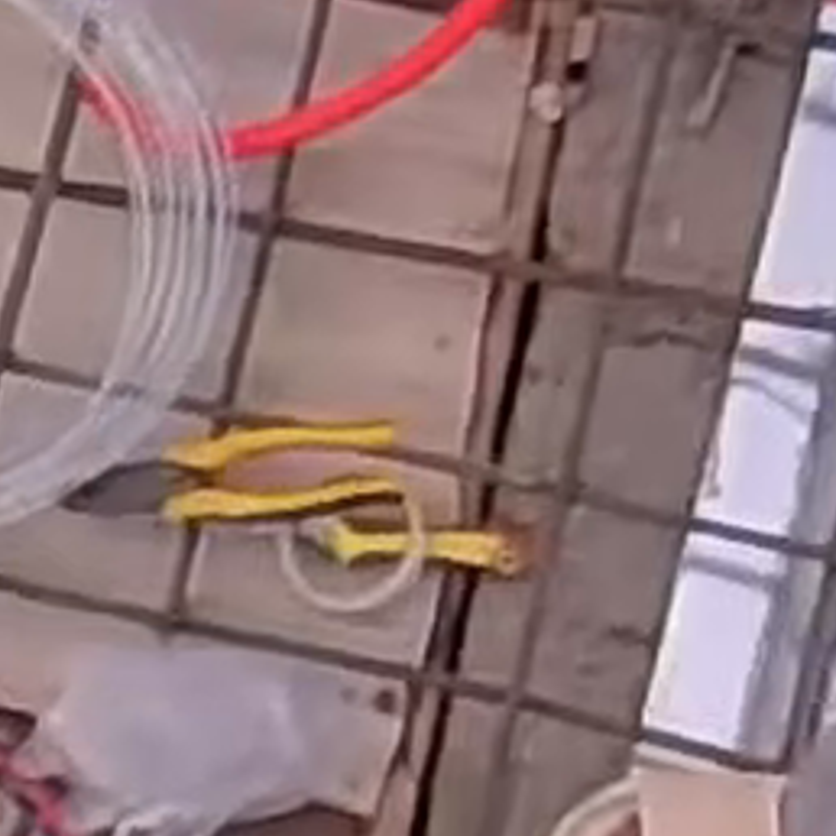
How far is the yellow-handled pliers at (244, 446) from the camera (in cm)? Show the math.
Edges: (63, 506), (383, 420)
Actual size across the view ≈ 20.1 cm
Apparent size = sqrt((383 - 63)^2 + (506 - 420)^2) = 331 px
Focal length ≈ 2570 px
Distance from the camera = focal length * actual size / apparent size = 2570 * 20.1 / 331 = 156.1 cm
